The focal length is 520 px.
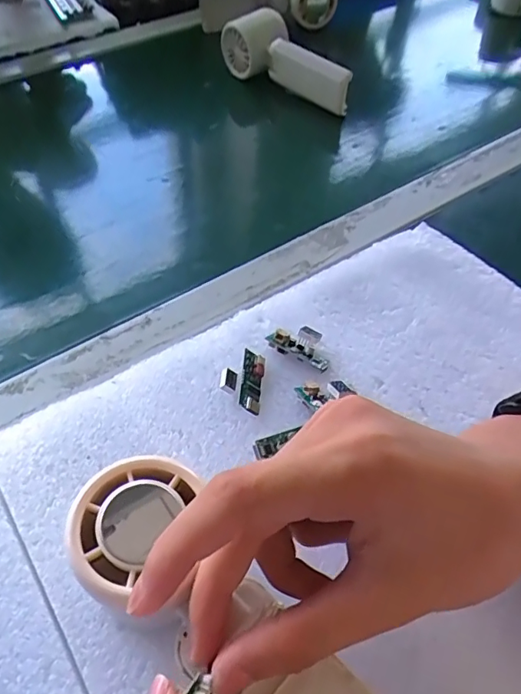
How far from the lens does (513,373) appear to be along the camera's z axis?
300 mm

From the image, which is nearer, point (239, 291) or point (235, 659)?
point (235, 659)

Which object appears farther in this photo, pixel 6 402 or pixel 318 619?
pixel 6 402

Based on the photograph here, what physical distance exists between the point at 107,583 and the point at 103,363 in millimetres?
187

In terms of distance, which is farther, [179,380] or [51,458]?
[179,380]

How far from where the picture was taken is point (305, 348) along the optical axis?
29.9 centimetres

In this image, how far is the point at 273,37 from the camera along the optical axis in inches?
22.57

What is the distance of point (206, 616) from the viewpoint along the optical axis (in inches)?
6.60

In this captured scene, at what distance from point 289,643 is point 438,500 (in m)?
0.067

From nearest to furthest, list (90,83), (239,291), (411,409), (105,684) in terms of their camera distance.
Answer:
1. (105,684)
2. (411,409)
3. (239,291)
4. (90,83)

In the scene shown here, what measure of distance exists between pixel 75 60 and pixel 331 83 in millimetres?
360

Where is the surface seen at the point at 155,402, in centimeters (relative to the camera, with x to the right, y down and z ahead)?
(-5.8, 3.1, 28.1)

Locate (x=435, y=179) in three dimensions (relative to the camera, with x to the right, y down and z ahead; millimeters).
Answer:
(155, -149, 470)

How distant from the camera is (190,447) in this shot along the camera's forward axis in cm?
26.4

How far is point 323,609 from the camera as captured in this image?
164 mm

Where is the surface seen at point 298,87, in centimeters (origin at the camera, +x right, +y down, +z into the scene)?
(4.0, -27.6, 56.7)

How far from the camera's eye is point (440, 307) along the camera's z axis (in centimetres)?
33.7

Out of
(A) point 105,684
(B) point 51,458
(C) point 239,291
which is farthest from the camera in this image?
(C) point 239,291

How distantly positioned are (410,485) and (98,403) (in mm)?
184

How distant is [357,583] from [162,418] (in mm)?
144

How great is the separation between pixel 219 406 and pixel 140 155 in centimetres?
69.5

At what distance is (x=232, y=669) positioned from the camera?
0.161 m

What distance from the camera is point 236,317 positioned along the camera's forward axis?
0.324 metres
